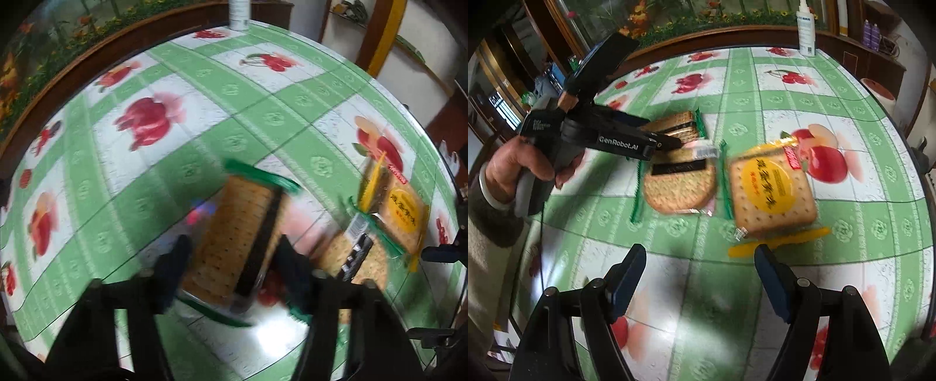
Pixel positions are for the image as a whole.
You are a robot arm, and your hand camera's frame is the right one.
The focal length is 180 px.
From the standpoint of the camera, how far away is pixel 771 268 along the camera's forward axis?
0.084 meters

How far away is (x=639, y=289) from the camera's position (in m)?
0.141

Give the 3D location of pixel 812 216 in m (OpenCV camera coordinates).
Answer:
(0.085, 0.014, 0.117)

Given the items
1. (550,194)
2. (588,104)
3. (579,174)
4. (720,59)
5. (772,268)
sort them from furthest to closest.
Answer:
(720,59), (579,174), (550,194), (588,104), (772,268)

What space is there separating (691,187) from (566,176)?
5.25 inches

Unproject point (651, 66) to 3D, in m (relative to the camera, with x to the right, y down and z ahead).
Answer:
(-0.156, -0.421, 0.451)

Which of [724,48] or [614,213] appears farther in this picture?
[724,48]

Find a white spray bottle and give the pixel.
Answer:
[805,32]

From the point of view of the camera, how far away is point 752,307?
0.113 meters

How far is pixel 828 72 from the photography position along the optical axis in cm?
23.5

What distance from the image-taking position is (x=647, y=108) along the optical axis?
0.966 feet

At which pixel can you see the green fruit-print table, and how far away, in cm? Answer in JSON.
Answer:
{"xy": [848, 264], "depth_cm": 10.2}

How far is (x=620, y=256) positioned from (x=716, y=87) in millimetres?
292

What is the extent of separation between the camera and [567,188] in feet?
0.820

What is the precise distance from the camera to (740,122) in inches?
8.26

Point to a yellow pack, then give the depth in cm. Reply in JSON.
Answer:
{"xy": [772, 188], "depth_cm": 13.6}

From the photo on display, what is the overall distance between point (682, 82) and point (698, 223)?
1.018 feet

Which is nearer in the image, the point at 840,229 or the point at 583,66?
the point at 583,66

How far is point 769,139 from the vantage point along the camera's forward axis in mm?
184

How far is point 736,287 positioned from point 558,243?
0.247m
